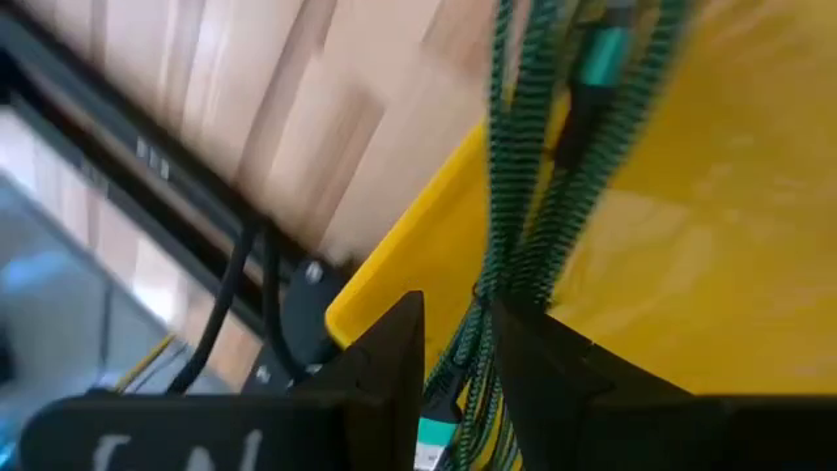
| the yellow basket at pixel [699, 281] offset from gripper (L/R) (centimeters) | right 9.7 |
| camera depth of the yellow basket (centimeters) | 16.2 |
